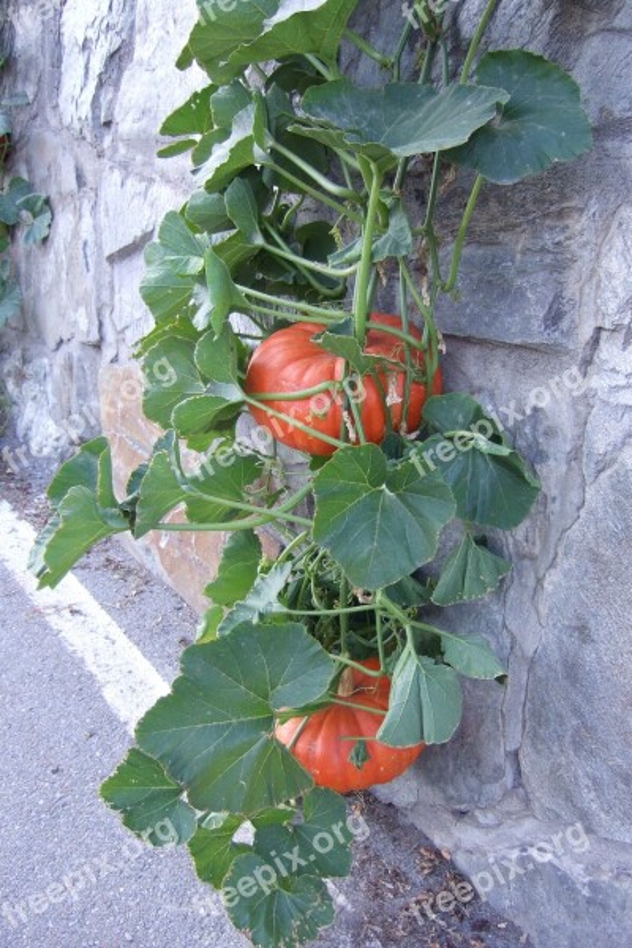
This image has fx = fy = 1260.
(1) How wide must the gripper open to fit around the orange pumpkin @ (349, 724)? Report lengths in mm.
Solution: ~207 millimeters
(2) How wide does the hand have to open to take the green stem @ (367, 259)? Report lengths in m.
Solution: ~0.016 meters
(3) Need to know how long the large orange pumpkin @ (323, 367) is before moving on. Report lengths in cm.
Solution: ~29.3 centimeters
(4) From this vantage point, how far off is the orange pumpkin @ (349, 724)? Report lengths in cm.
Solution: ~204.4 centimeters
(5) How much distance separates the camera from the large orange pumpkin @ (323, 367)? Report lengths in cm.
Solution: ~186.2 centimeters
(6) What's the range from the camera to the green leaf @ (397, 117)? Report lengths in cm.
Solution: ~168.1 centimeters
